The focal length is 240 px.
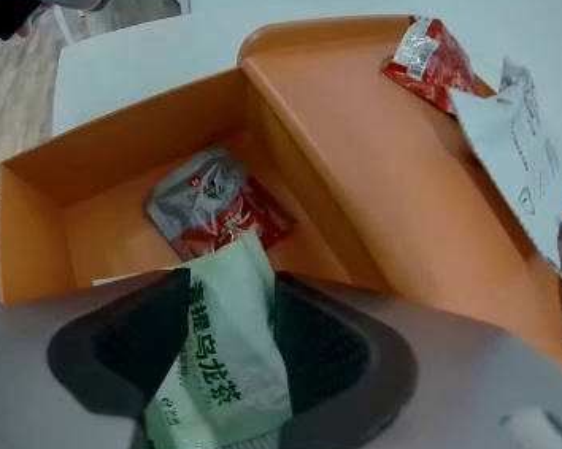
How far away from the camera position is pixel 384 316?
2.61 inches

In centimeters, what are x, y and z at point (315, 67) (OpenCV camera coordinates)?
(1.9, -7.4, 10.0)

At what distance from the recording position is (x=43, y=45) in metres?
1.042

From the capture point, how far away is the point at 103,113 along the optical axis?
146 mm

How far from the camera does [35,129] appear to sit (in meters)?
0.839

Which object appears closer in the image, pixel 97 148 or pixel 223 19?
pixel 97 148

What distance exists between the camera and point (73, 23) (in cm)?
118.0

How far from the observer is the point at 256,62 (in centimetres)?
9.4

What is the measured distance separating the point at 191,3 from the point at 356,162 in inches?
78.78

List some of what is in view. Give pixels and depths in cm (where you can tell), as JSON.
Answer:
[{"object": "white paper packet", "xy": [519, 153]}, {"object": "red-and-silver packet", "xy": [210, 202], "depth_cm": 12.9}, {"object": "red packet", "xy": [429, 56], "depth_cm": 9.6}, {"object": "green packet", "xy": [216, 302]}]

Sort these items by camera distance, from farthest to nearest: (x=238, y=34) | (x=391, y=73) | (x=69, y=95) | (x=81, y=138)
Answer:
(x=238, y=34) > (x=69, y=95) > (x=391, y=73) > (x=81, y=138)

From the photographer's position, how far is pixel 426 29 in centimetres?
9.3

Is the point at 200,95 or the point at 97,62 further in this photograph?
the point at 97,62

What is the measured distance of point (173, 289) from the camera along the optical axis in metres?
0.093

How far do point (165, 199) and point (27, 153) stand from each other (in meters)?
0.075

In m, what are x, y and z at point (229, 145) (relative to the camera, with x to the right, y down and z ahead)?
(-0.033, -0.050, 0.144)

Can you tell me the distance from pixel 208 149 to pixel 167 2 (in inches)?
102.27

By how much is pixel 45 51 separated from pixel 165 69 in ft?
7.585
